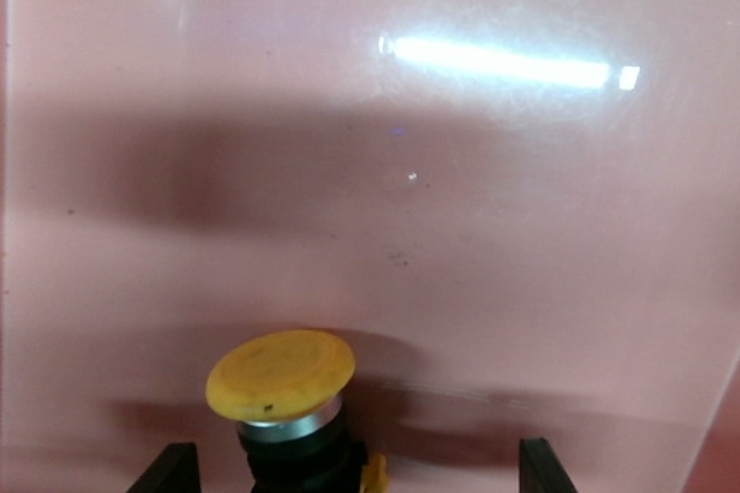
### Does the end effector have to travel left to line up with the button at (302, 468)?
yes

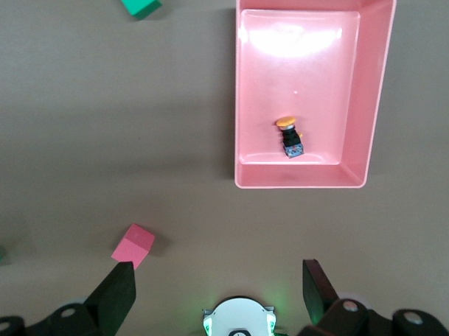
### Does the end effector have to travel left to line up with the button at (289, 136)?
no

